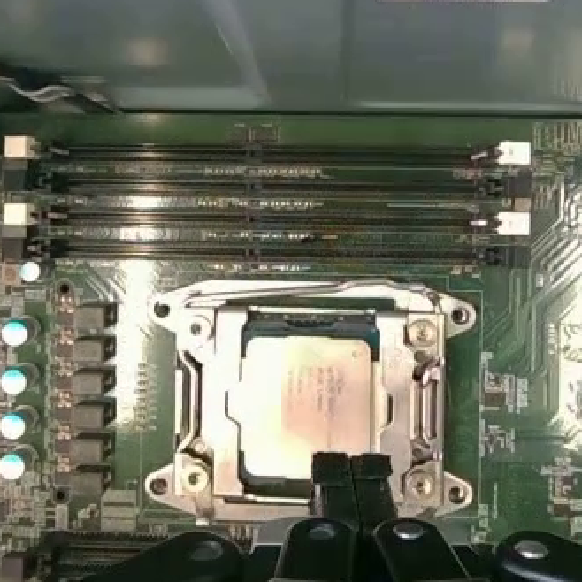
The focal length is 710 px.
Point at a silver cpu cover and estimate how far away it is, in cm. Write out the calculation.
Pixel: (296, 370)
Opposite edges: (176, 400), (443, 400)
Size in pixels = 443 - 176 = 267 px
Actual size ≈ 8.2 cm
Depth = focal length × actual size / size in pixels = 710 × 8.2 / 267 = 21.8 cm
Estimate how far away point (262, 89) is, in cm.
19.7
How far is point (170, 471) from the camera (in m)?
0.220
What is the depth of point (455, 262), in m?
0.218
